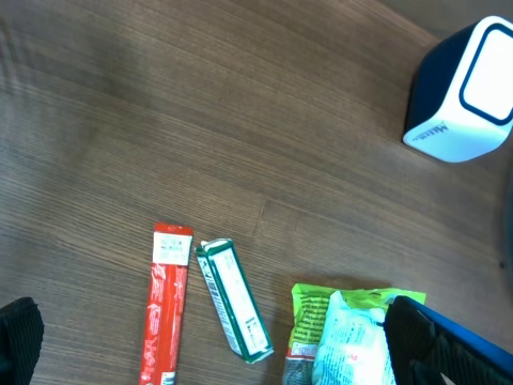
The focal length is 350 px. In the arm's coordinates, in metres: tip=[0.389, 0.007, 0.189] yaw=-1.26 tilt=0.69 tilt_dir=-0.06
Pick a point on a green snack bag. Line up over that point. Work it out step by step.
Green snack bag: pixel (311, 295)
Spot straight below the gripper: (143, 276)
Error right in the image ~ 0.146 m
Error up in the image ~ -0.017 m
Image right, in the arm's axes = (cos(yaw), sin(yaw)) = (cos(-1.26), sin(-1.26)) = (0.306, -0.952)
Image up, in the arm's axes = (-sin(yaw), cos(yaw)) = (0.952, 0.306)
Move = error right * image right + error up * image up = 0.146 * (0.306, -0.952) + (-0.017) * (0.952, 0.306) = (0.028, -0.144) m
Target = tip + move = (0.389, 0.007) + (0.028, -0.144) = (0.417, -0.137) m
Distance to move = sqrt(0.028**2 + (-0.144)**2) = 0.147 m
Lined up before moving (within 0.02 m)? 0.147 >= 0.02, so no
